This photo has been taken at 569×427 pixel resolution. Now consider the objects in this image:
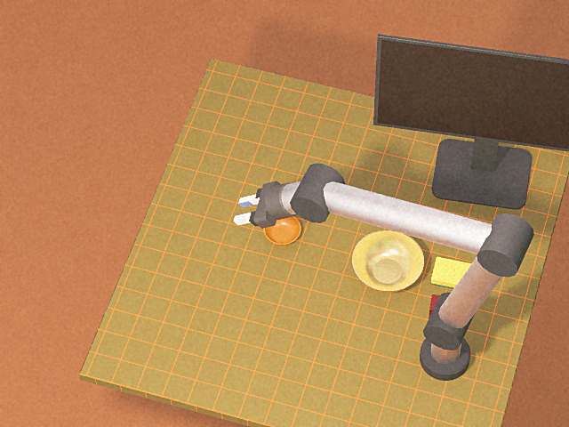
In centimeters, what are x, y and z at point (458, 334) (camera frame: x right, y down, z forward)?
(36.2, 25.2, 367.5)

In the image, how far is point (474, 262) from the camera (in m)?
3.478

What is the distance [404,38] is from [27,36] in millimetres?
2048

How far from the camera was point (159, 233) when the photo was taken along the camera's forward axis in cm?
405.0

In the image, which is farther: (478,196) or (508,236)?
(478,196)

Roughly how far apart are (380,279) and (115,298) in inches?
23.54

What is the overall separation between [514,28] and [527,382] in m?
1.237

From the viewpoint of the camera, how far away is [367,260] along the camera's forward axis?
13.091 ft

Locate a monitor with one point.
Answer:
(475, 110)

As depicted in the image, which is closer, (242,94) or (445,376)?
(445,376)

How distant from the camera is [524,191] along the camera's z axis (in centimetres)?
408.6

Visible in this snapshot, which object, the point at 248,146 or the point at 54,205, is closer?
the point at 248,146

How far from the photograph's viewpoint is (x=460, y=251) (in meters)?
4.012

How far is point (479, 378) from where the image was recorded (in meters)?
3.835

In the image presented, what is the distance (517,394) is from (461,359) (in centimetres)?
102.7

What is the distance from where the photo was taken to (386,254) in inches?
157.62

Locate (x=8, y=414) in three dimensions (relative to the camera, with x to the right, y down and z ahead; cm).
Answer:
(-74.9, 54.6, 479.0)

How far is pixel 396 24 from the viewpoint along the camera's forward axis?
5509mm

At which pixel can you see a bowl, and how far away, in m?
[388, 261], 3.996 m
